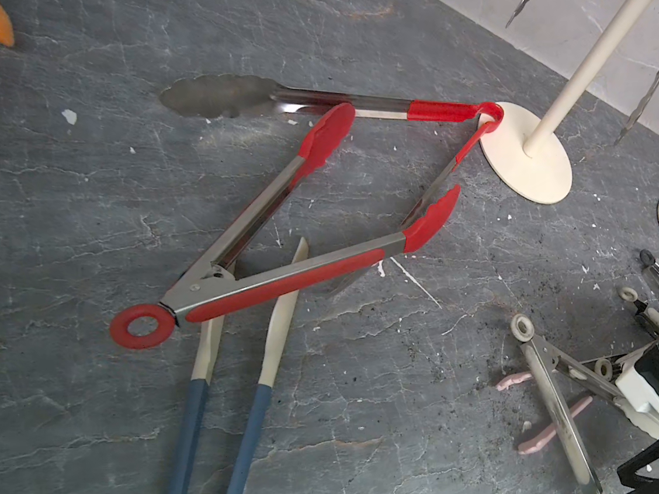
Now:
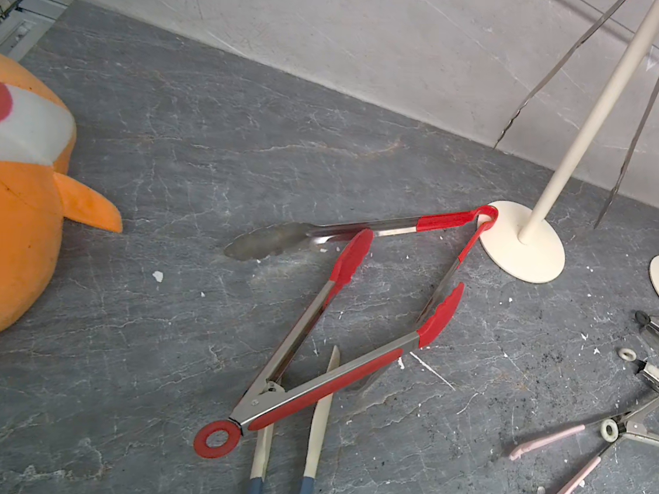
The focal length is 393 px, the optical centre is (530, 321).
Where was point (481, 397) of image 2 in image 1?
[470, 319]
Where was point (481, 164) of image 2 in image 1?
[487, 55]
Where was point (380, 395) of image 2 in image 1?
[355, 302]
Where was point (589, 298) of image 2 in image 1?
[594, 229]
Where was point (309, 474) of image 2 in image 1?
[265, 382]
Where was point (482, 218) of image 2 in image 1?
[485, 118]
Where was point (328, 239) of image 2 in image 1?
[298, 109]
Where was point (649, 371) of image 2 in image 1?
[649, 314]
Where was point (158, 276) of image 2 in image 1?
[70, 116]
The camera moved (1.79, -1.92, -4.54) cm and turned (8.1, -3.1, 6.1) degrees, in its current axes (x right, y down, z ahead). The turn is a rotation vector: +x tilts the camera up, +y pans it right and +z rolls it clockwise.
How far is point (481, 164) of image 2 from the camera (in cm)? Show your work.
In image 1: (487, 55)
Lens distortion: small, but non-square pixels can throw off triangulation
Depth ~ 61.3 cm
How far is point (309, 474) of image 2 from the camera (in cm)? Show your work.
In image 1: (265, 382)
Lens distortion: small, but non-square pixels can throw off triangulation
Depth ~ 29.4 cm
